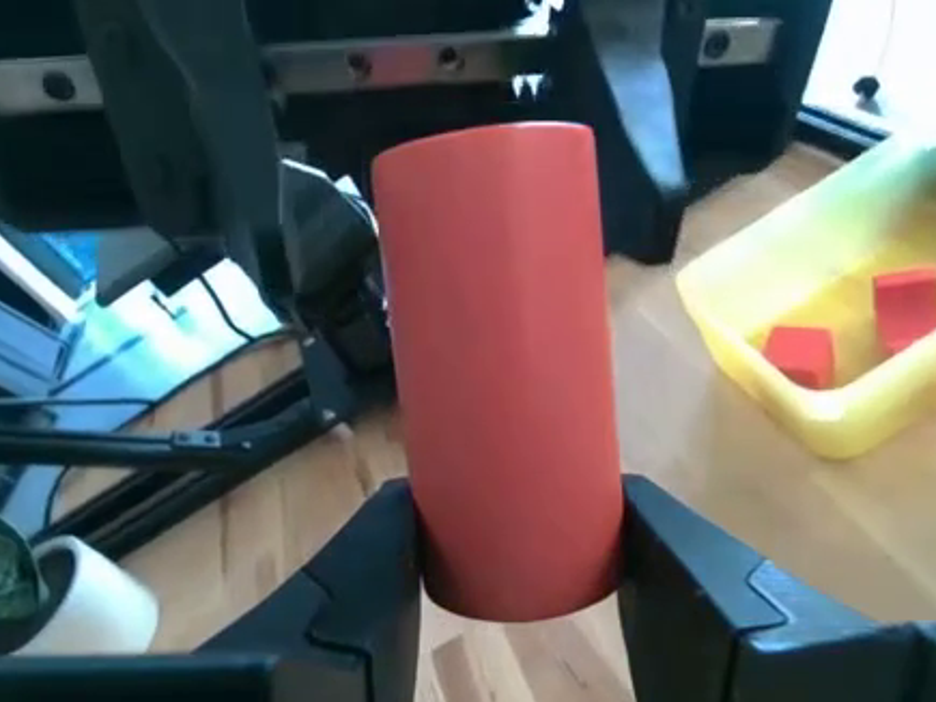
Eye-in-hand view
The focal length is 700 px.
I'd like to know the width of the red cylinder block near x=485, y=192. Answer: 28 millimeters.
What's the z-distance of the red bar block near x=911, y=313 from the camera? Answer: 372 millimeters.
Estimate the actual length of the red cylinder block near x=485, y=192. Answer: 62 millimeters.
